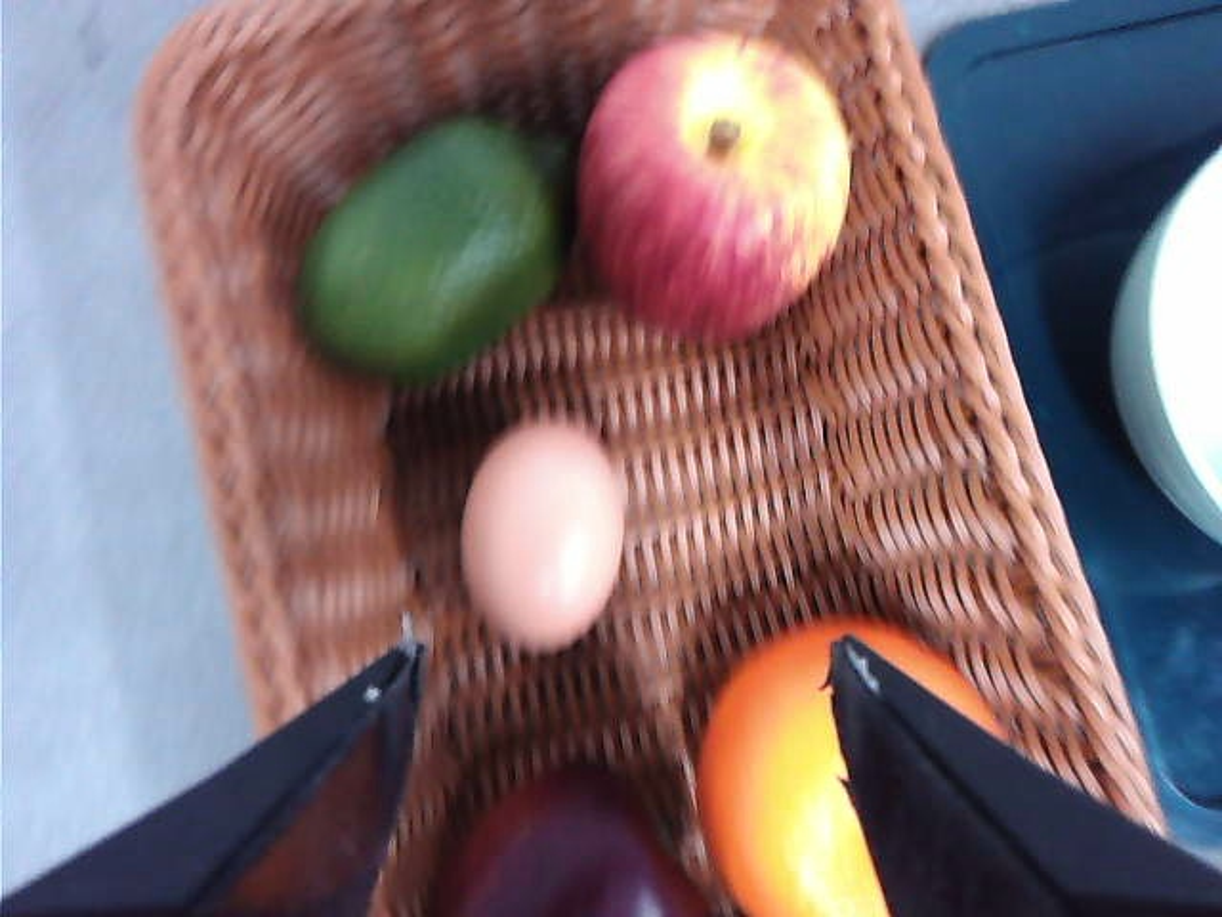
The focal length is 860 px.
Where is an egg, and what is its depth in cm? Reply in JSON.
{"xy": [545, 501], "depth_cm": 22.2}
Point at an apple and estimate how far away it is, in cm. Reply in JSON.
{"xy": [715, 148], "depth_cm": 20.3}
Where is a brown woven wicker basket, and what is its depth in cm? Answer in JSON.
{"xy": [842, 463], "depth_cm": 26.2}
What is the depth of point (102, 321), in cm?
27.1
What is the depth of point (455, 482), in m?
0.26
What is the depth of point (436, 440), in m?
0.26
